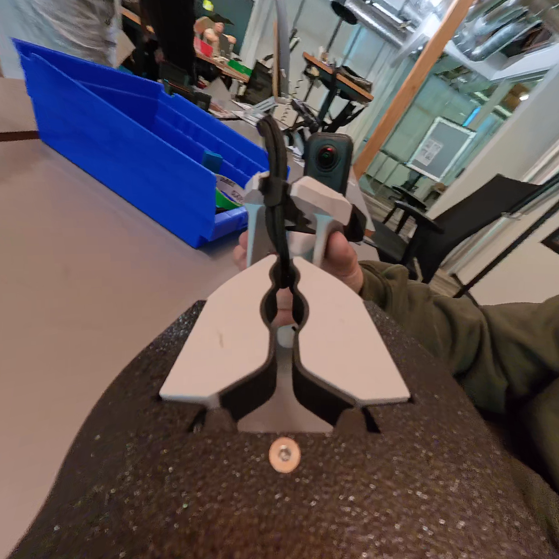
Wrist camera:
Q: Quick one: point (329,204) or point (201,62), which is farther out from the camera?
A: point (201,62)
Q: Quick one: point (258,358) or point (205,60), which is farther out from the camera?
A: point (205,60)
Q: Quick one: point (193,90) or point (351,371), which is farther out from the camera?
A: point (193,90)
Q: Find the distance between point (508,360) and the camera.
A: 30 cm
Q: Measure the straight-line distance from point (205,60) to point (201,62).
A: 9 cm
